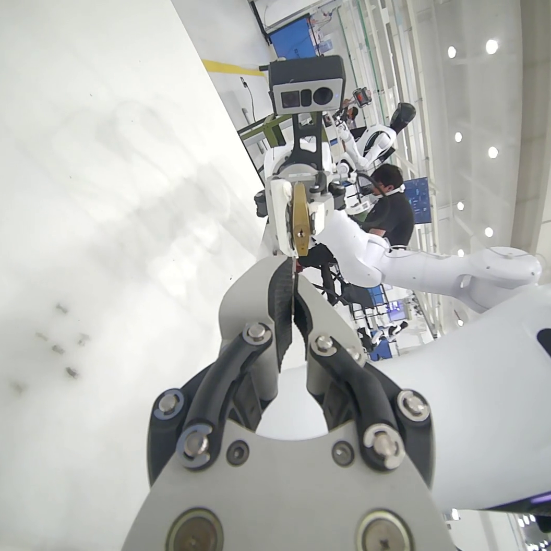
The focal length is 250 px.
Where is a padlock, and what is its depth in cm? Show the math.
Position in the image: (300, 227)
Edges: (301, 182), (301, 256)
Apparent size = 256 - 182 = 74 px
Real size ≈ 5.4 cm
Depth = focal length · real size / apparent size = 250 · 5.4 / 74 = 18.2 cm
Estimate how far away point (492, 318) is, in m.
0.356
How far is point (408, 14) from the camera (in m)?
3.788
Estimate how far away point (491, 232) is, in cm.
479.6
